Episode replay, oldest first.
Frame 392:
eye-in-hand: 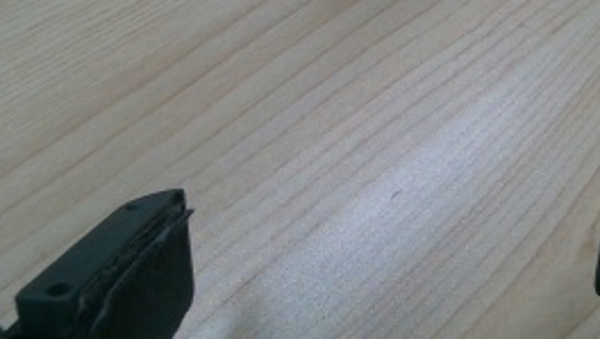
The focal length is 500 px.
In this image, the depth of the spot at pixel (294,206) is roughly 0.146 m.
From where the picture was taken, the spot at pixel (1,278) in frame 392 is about 0.143 m away.
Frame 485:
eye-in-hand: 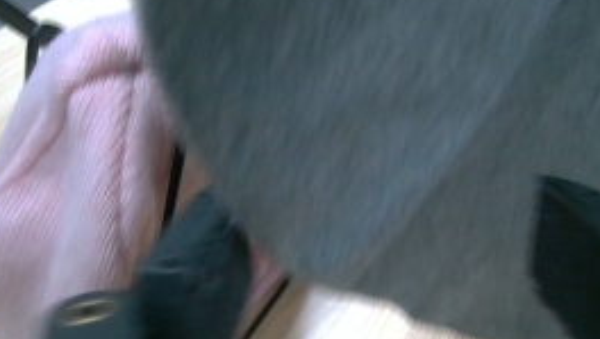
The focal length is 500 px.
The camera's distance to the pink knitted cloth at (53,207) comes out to 0.137 m.
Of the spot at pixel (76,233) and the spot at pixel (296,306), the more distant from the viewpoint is the spot at pixel (296,306).
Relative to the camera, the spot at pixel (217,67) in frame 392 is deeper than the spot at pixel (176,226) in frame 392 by 0.077 m.
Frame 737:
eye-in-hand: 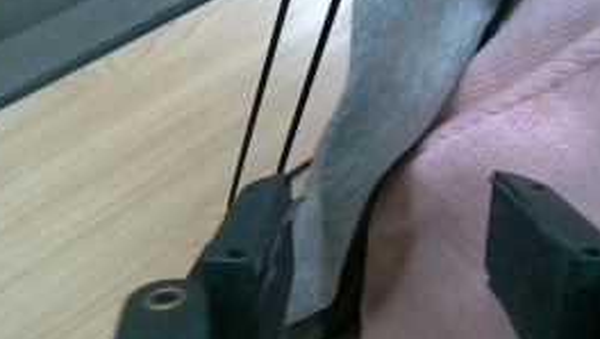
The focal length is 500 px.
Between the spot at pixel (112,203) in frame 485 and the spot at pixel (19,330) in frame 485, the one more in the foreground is the spot at pixel (112,203) in frame 485.
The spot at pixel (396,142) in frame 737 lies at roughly 0.116 m from the camera.
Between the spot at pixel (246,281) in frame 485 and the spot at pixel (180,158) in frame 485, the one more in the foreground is the spot at pixel (246,281) in frame 485.
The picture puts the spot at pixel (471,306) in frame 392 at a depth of 0.130 m.
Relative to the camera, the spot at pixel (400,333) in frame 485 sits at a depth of 0.280 m.
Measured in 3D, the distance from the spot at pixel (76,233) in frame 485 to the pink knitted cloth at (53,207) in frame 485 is 0.018 m.
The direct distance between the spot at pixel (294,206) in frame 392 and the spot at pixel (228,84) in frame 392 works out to 0.047 m.
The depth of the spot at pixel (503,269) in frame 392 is 0.134 m.
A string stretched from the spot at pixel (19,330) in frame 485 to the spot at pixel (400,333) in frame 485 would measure 0.197 m.
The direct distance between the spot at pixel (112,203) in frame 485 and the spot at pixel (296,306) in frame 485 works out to 0.191 m.
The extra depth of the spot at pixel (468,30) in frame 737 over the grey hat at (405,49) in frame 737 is 0.023 m.
